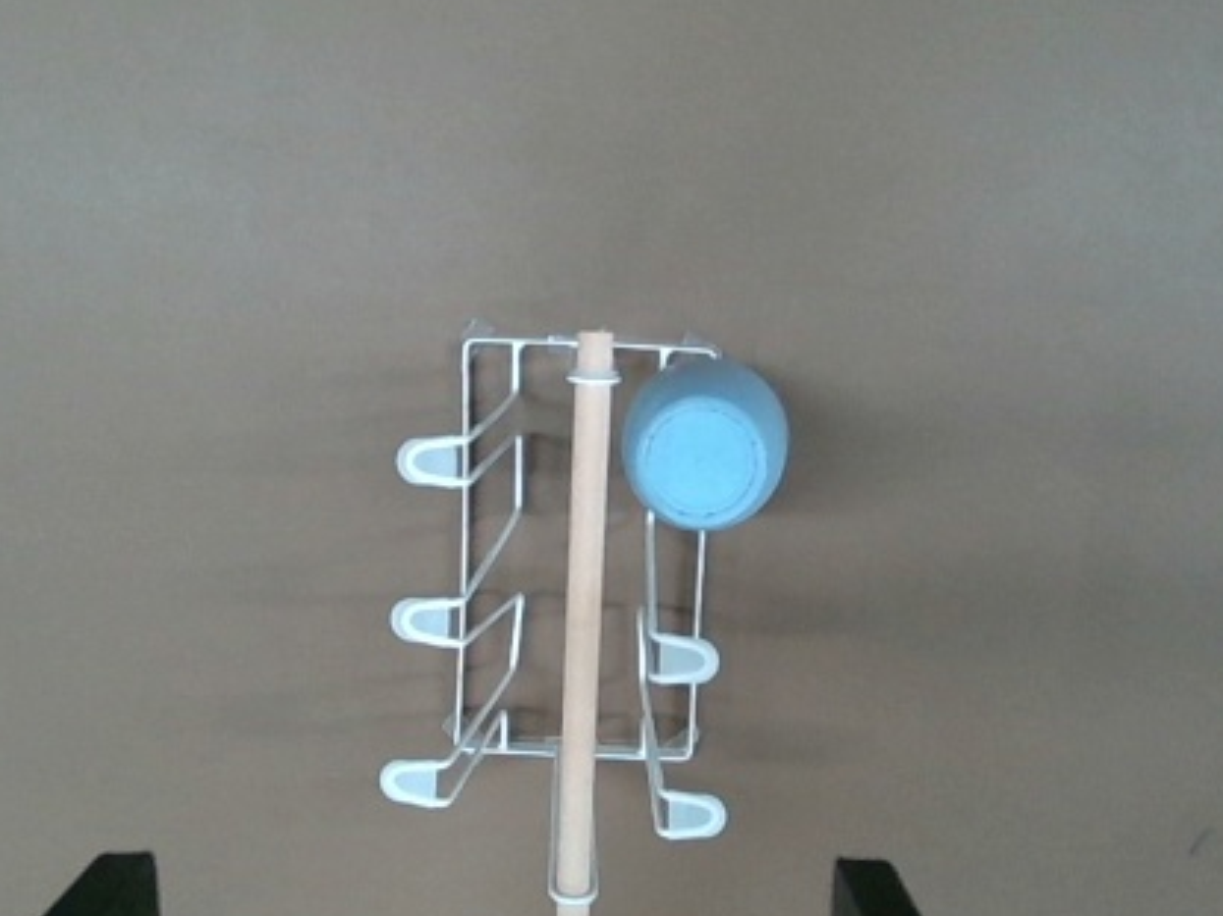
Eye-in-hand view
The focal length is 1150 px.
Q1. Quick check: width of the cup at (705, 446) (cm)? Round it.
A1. 7 centimeters

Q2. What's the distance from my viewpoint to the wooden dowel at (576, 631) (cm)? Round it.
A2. 45 centimeters

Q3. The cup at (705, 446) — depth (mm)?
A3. 451 millimeters

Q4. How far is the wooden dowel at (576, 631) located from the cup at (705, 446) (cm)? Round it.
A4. 9 centimeters

